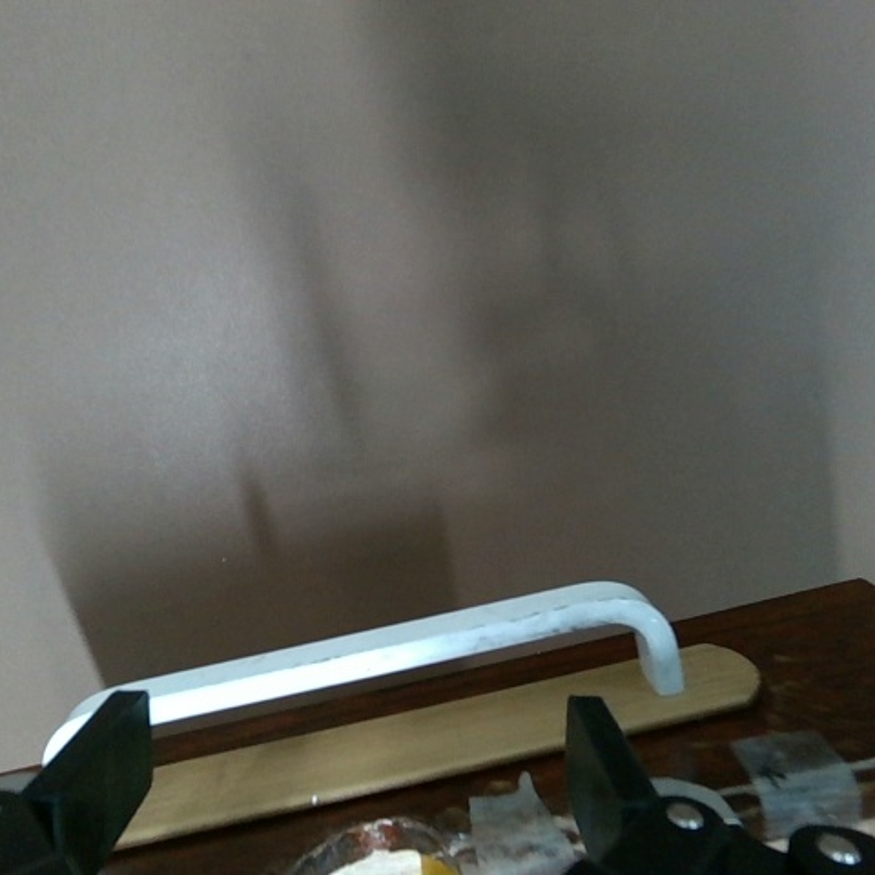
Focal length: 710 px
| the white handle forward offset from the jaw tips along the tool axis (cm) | 1.5 |
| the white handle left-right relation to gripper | right |
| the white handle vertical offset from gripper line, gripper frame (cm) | 2.1 up |
